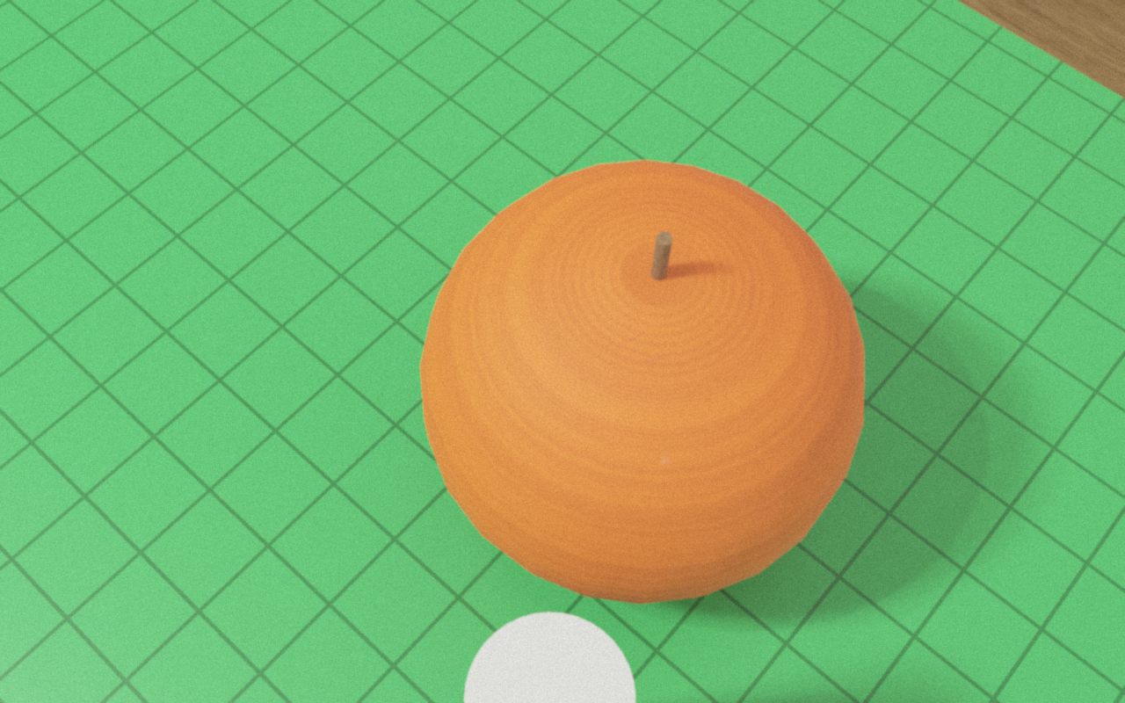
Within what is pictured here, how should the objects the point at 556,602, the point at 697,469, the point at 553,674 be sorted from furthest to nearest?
the point at 556,602
the point at 697,469
the point at 553,674

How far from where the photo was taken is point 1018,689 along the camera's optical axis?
0.23m

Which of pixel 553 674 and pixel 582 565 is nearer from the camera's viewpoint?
pixel 553 674

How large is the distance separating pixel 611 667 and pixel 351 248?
0.15 m

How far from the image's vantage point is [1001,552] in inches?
9.42

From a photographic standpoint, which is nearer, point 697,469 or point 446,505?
point 697,469

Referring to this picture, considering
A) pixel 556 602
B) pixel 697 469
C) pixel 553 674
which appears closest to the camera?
pixel 553 674

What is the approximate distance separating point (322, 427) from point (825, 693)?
0.388ft

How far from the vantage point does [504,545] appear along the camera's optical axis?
20.0 centimetres

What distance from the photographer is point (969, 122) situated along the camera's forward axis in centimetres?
29.3

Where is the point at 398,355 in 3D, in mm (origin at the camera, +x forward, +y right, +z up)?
(259, -37, -1)

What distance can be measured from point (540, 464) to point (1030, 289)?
0.15 meters

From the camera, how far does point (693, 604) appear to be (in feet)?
0.77

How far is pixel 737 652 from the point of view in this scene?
0.23 m

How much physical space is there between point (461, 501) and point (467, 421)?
0.068ft

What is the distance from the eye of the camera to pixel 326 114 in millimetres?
291

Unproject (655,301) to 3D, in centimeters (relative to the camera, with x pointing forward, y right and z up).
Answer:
(17.9, 1.4, 0.8)

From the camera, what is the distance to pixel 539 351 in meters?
0.18

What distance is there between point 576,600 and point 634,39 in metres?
0.15

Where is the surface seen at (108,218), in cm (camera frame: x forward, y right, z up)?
(27.5, -10.9, 3.2)

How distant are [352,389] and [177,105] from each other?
3.74 inches

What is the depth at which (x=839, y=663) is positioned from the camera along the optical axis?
0.23 meters

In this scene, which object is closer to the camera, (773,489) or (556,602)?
(773,489)
